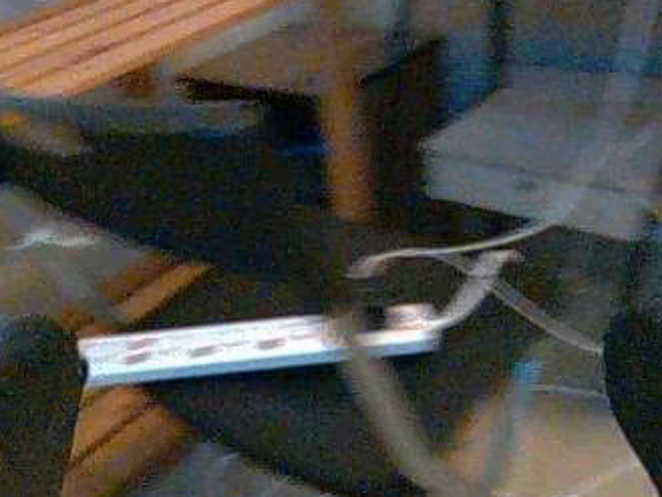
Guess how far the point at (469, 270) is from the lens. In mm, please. 769 mm.
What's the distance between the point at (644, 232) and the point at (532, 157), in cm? 17 cm.
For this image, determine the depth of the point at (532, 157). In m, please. 1.08 m.
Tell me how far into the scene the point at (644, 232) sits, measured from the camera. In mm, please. 1031 mm.
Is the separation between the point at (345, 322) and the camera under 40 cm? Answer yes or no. No.
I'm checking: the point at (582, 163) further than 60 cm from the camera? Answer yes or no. Yes.
